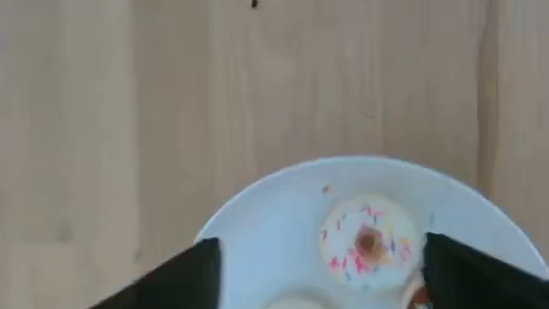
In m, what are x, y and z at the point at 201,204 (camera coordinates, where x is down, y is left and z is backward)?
(0.029, 0.041, -0.221)

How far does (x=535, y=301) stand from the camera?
0.064m

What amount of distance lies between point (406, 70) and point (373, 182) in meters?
0.061

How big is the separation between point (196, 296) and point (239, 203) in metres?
0.117

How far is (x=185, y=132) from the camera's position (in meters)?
0.223

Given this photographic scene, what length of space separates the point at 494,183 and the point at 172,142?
172 mm

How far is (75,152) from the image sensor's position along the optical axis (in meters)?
0.237

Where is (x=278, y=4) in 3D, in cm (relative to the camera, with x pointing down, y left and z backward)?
(-8.0, -0.2, -21.2)

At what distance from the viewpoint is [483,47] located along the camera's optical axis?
192mm

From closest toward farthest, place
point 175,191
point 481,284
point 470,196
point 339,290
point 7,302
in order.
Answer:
point 481,284 → point 470,196 → point 339,290 → point 175,191 → point 7,302

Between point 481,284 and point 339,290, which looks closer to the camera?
point 481,284

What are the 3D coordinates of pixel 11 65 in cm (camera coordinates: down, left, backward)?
(-5.5, 16.3, -24.6)

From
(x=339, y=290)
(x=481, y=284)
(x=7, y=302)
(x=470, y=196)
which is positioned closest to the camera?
(x=481, y=284)

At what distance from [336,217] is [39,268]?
19.1cm

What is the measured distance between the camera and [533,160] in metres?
0.186

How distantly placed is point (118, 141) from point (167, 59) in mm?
56

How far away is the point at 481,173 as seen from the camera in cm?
19.1

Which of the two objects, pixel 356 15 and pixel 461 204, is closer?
pixel 461 204

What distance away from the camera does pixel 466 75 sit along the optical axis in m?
0.193

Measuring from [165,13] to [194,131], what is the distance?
0.225ft

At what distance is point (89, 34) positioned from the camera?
235 millimetres

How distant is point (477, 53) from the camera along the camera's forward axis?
192 mm

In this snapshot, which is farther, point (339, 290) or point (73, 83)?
point (73, 83)
